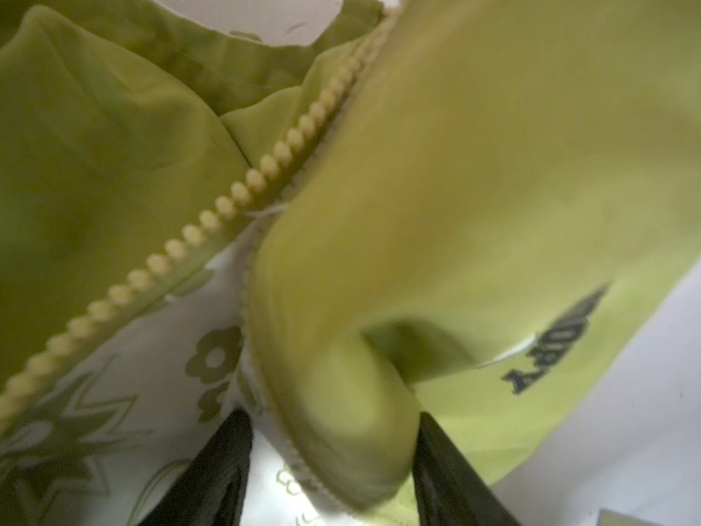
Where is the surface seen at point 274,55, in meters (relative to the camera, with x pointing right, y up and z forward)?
(-0.042, 0.106, 0.158)

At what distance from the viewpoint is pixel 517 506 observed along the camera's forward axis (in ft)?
0.716

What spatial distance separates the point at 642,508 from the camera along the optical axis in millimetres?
246

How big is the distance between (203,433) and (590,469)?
0.284m

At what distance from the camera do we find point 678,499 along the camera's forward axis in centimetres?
25.3

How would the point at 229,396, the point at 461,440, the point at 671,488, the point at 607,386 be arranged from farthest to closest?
1. the point at 671,488
2. the point at 607,386
3. the point at 461,440
4. the point at 229,396

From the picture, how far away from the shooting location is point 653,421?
0.793 ft

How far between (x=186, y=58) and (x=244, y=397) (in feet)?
0.530

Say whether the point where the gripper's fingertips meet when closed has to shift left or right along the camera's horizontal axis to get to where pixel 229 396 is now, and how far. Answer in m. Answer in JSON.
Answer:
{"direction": "left", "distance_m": 0.027}

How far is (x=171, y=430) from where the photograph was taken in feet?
0.251

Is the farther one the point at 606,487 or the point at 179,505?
the point at 606,487

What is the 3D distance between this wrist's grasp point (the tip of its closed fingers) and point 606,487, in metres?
0.269

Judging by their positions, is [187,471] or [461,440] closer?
[187,471]

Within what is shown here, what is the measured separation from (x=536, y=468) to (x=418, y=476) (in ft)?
0.630

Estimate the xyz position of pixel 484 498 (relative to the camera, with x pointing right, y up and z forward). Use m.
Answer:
(0.028, -0.046, 0.063)

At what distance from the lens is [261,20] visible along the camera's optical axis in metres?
0.155

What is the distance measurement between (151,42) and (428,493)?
213mm

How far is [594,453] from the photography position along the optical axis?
231mm

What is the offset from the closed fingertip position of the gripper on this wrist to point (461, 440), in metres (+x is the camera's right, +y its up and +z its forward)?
(0.049, -0.012, 0.020)

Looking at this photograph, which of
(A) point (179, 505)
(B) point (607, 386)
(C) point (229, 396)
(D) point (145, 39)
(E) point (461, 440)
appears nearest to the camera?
(A) point (179, 505)

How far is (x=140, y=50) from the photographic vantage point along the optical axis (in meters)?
0.142

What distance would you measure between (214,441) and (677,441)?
352 millimetres

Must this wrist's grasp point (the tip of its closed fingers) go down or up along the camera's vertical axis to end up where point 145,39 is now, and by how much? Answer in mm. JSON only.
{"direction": "up", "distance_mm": 157}

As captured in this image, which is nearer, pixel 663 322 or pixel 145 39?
pixel 145 39

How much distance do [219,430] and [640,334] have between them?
0.965ft

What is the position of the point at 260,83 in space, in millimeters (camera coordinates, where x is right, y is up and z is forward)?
(-50, 91, 157)

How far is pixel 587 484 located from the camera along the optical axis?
0.232m
